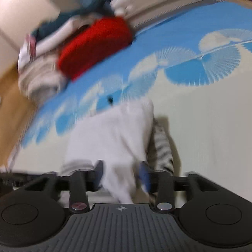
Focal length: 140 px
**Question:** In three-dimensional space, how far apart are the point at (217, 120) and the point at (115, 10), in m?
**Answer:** about 1.311m

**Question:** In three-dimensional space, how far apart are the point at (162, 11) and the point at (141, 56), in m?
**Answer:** about 0.768m

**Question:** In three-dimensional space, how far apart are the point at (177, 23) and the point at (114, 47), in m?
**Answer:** about 0.424m

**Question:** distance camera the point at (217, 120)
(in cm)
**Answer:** about 25.4cm

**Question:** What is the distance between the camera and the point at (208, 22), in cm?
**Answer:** about 49.3cm

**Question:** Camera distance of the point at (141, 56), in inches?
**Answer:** about 24.9in

